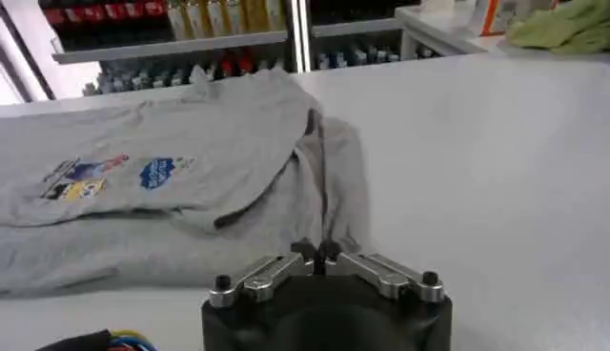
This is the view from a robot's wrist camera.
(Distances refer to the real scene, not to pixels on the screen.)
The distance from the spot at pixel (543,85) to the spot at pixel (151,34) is 127.8 cm.
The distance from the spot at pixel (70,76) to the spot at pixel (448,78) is 212.3 cm.
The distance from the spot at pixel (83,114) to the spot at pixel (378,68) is 49.7 cm.
